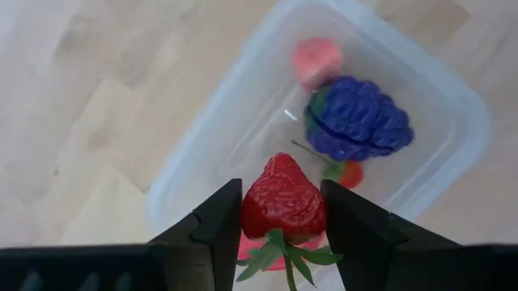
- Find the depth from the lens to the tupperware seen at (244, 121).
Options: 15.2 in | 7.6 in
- 7.6 in
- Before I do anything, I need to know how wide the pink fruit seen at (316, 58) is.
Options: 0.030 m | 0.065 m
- 0.030 m
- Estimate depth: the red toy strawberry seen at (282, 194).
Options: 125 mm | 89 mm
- 89 mm
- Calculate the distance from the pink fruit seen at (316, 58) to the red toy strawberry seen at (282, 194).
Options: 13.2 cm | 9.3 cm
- 9.3 cm
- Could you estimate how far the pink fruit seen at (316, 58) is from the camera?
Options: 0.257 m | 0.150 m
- 0.150 m
